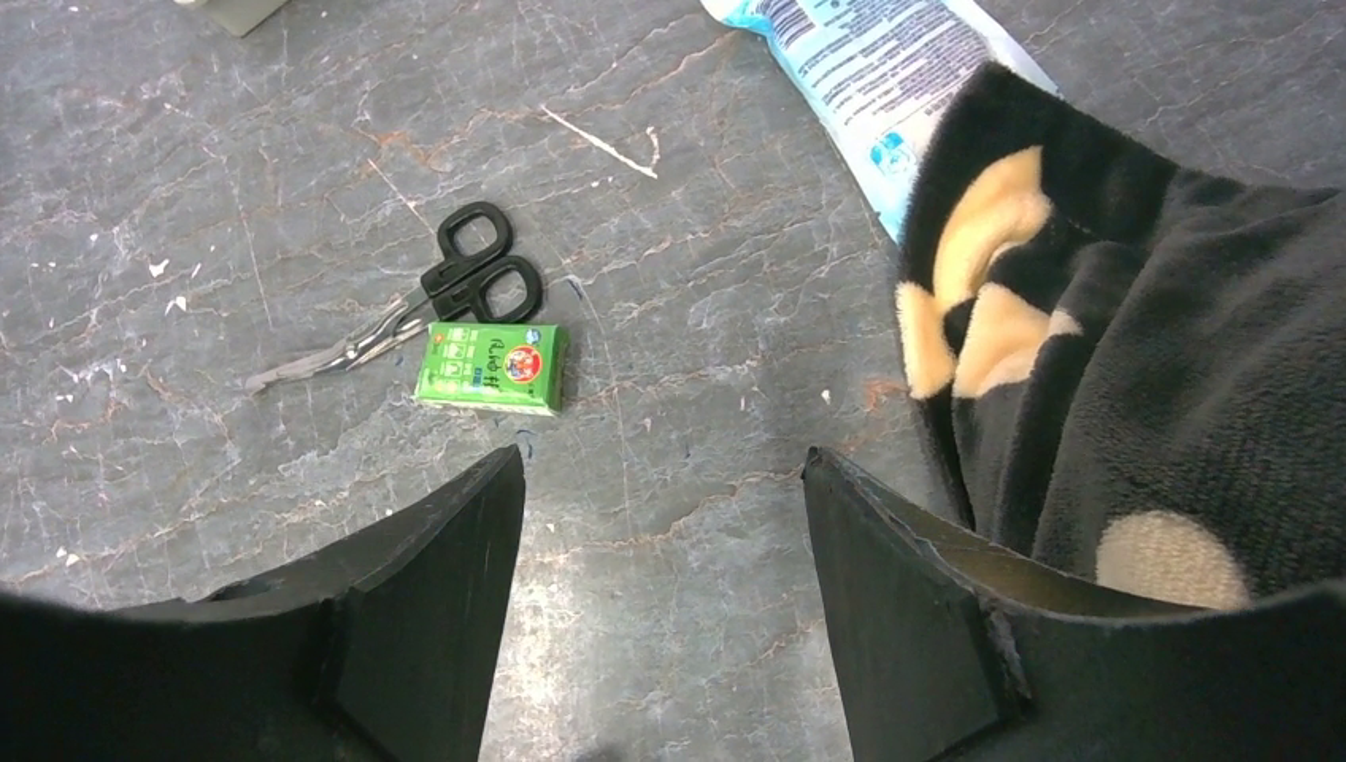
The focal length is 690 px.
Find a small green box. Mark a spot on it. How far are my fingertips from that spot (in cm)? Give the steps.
Where the fingertips would meet: pixel (662, 460), depth ≈ 15.0 cm
Small green box: pixel (492, 364), depth ≈ 27.7 cm
Ahead = object depth - fingertip depth = 27.7 - 15.0 = 12.7 cm
Right of the fingertips ≈ -7.0 cm
Down from the fingertips ≈ -2.4 cm
Total distance = √(ahead² + right² + down²) = √(12.7² + (-7.0)² + (-2.4)²) = 14.7 cm
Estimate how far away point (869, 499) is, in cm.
10.9
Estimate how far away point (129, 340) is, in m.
0.335
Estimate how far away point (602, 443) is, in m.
0.284
